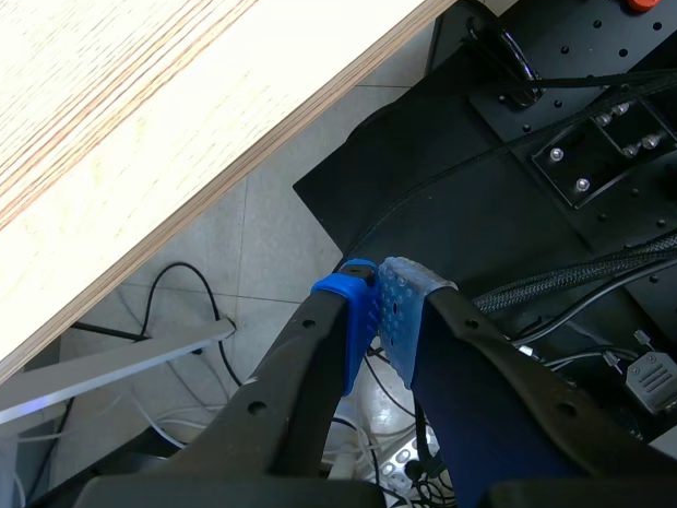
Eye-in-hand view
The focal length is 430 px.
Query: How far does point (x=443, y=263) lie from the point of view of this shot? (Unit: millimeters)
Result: 352
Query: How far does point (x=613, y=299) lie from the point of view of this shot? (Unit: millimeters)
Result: 318
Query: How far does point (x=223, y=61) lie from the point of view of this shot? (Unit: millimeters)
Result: 148
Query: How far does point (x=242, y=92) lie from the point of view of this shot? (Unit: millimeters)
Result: 147
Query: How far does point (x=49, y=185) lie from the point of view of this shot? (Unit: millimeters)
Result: 161
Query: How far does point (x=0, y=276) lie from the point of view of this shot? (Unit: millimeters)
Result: 166
